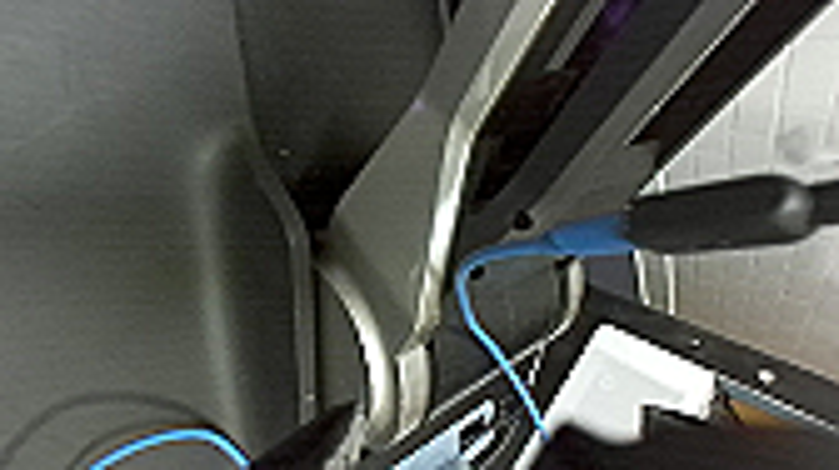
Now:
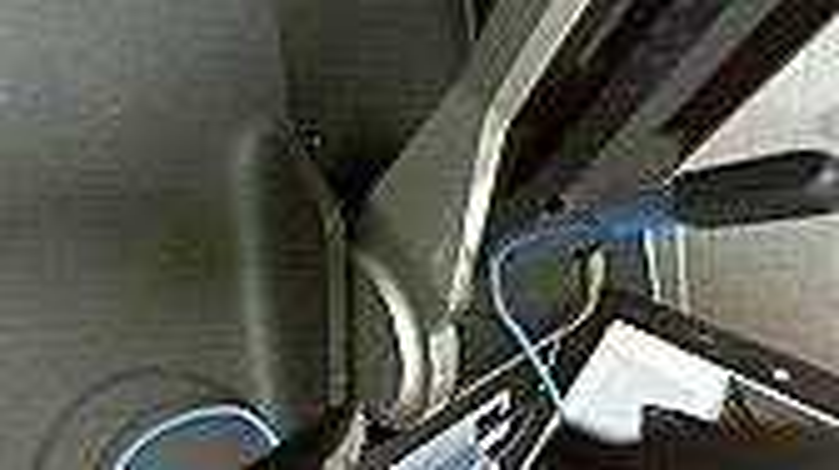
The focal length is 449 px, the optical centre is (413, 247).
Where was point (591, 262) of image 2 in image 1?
[570, 271]
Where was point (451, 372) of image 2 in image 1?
[423, 390]
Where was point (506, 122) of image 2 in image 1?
[471, 135]
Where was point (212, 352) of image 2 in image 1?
[172, 374]
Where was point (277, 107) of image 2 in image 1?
[238, 116]
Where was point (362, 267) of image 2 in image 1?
[327, 282]
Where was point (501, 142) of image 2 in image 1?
[466, 157]
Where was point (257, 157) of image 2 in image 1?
[217, 169]
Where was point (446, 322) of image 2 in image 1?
[415, 341]
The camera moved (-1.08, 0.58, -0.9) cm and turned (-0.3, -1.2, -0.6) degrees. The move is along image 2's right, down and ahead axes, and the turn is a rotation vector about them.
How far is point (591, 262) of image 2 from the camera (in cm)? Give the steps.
In image 1: (570, 271)
Lens distortion: small
With the camera's turn undone = (570, 271) rotated by (0.3, 1.2, 0.6) degrees = (580, 271)
Parallax in x = 580 - 591 = -11 px
Pixels from centre = 580 - 413 = 167 px
Depth = (focal length * move right - pixels from centre * move ahead) / parallax = (449 * (-1.08) - 167 * (-0.9)) / (-11) = (-484.92 - (-150.3)) / (-11) = -334.62 / (-11) = 30.4 cm
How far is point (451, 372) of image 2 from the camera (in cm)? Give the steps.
In image 1: (423, 390)
Lens distortion: small
With the camera's turn undone = (423, 390) rotated by (0.3, 1.2, 0.6) degrees = (431, 388)
Parallax in x = 431 - 451 = -20 px
Pixels from centre = 431 - 413 = 18 px
Depth = (focal length * move right - pixels from centre * move ahead) / parallax = (449 * (-1.08) - 18 * (-0.9)) / (-20) = (-484.92 - (-16.2)) / (-20) = -468.72 / (-20) = 23.4 cm
